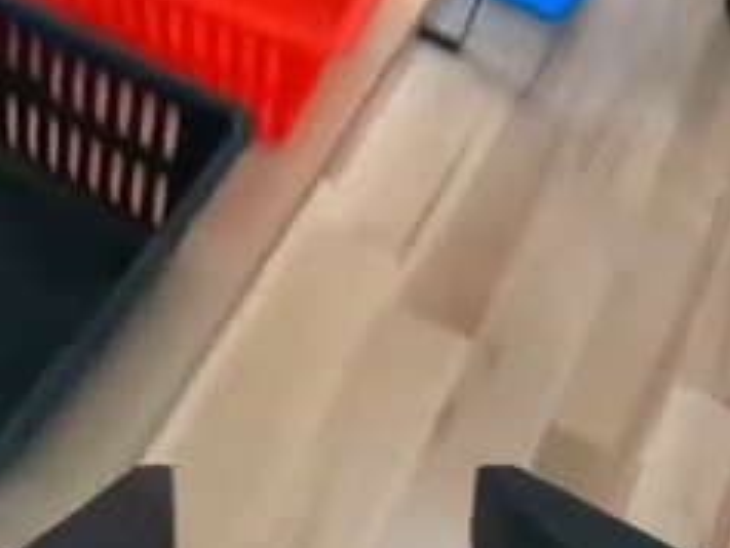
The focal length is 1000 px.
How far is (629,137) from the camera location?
0.548 metres

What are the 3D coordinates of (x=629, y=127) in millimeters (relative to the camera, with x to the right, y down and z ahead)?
(137, -76, 551)

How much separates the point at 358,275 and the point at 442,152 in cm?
8.9

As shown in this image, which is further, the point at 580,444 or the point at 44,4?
the point at 580,444

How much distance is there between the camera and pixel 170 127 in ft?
0.841

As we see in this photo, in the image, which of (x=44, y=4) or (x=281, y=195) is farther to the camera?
(x=281, y=195)

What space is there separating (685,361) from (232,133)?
305mm

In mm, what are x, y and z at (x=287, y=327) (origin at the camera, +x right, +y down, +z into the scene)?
(-35, 24, 444)

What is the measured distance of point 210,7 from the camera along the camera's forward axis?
0.854 ft

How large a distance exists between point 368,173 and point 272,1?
6.60 inches

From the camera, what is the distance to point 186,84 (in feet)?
0.811

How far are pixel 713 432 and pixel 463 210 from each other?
0.153 m

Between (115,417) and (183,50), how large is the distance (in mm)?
104

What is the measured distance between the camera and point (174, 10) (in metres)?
0.266

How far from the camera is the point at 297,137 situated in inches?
12.20

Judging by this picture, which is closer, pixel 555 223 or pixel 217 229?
pixel 217 229

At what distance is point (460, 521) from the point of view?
0.413 m

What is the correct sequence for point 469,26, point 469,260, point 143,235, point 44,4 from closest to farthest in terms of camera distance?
point 44,4
point 143,235
point 469,260
point 469,26

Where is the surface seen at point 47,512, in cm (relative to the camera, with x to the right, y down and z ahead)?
(-7.7, 5.8, 23.2)

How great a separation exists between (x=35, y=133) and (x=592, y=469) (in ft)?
0.915

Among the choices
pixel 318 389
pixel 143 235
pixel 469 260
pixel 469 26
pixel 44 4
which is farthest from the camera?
pixel 469 26

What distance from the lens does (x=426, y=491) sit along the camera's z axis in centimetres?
41.7

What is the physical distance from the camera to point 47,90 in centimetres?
26.5
